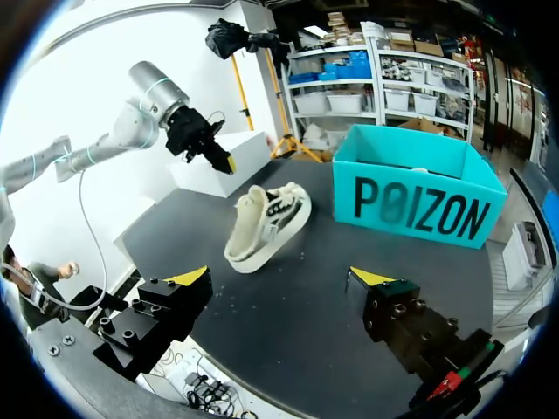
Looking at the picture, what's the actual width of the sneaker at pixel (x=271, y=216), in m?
Somewhere near 0.139 m.
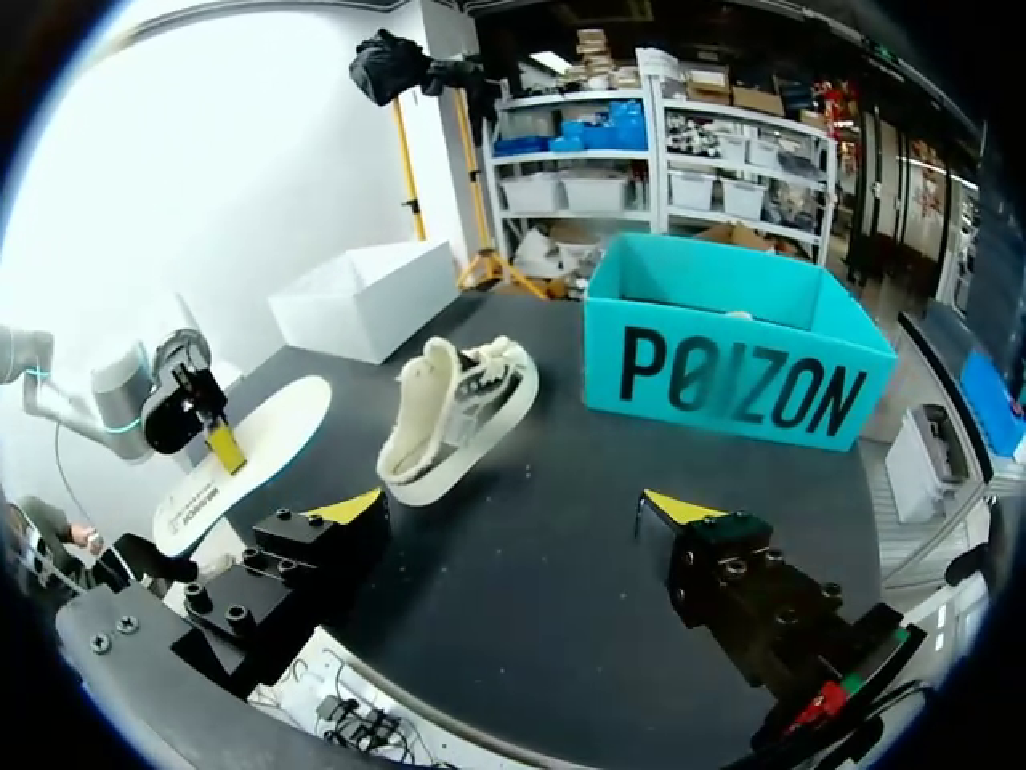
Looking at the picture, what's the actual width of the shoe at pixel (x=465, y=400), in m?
Somewhere near 0.137 m.
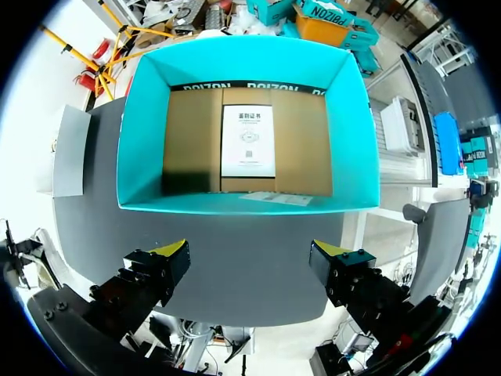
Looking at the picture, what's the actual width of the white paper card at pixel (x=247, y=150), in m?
Somewhere near 0.112 m.
